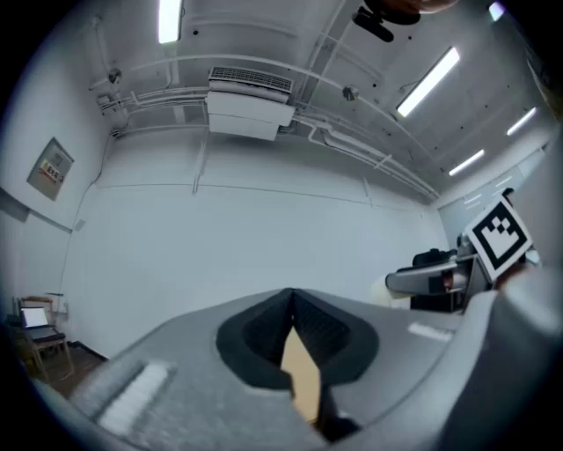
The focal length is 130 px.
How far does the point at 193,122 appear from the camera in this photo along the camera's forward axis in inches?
51.19

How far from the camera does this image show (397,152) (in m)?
1.909

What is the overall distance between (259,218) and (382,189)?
96.79 inches

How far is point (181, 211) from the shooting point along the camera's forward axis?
1.075 m

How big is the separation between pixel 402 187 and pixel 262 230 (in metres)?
3.711

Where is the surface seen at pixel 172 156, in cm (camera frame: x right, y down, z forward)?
(-132.3, -80.5, 119.5)

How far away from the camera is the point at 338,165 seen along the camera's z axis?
2.011 m

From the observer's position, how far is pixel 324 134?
1448 millimetres

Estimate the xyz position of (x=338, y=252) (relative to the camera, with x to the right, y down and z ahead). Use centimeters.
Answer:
(61.7, 32.4, 145.4)

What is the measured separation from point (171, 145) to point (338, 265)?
8.172 feet

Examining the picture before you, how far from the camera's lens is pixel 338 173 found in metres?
1.937

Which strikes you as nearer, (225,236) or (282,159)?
(225,236)

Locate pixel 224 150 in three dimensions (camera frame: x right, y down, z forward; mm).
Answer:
(-750, -929, 1455)

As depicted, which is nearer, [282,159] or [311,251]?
[311,251]

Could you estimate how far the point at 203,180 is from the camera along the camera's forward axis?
1.240 m

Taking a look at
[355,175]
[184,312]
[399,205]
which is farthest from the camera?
[399,205]

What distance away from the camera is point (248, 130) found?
4.335 ft

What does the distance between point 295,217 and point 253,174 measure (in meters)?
0.682

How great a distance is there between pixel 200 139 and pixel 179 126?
1.132 ft

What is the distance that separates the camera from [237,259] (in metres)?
1.111

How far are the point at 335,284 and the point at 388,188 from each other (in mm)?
2431

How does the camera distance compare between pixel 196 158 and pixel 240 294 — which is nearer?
pixel 240 294

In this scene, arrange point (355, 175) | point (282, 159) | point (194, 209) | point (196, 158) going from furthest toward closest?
point (355, 175) → point (282, 159) → point (196, 158) → point (194, 209)
